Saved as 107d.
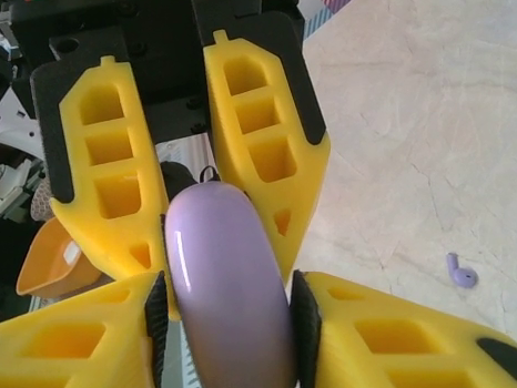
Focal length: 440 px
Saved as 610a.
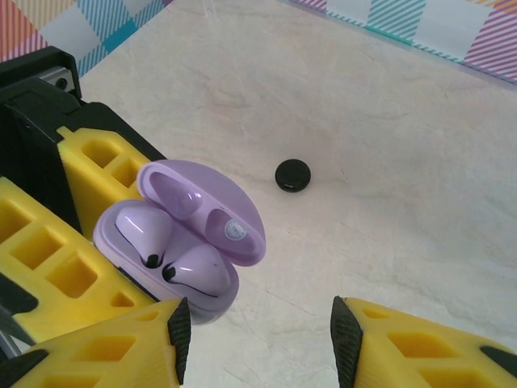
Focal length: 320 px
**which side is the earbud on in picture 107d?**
right

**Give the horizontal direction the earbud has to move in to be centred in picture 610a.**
right

